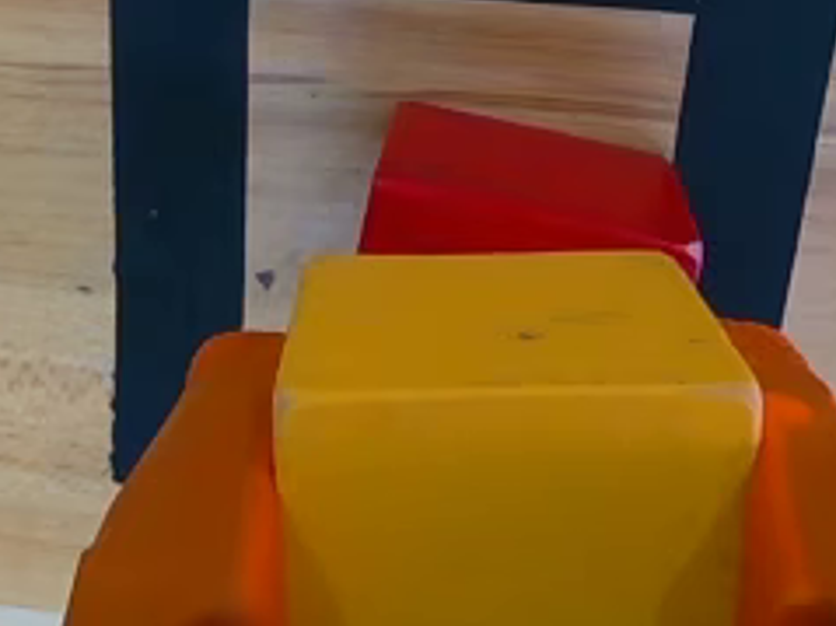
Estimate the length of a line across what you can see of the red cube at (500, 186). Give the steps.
True size: about 4.2 cm
Edges: (377, 176), (687, 203)
Apparent size = sqrt((687 - 377)^2 + (203 - 176)^2) = 311 px
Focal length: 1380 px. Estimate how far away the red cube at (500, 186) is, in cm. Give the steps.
Depth = focal length * true size / apparent size = 1380 * 4.2 / 311 = 18.6 cm
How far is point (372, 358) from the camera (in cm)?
12.0
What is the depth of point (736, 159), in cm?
19.8
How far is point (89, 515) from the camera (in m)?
0.227
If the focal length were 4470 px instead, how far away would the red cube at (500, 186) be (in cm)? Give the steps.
Depth = focal length * true size / apparent size = 4470 * 4.2 / 311 = 60.4 cm
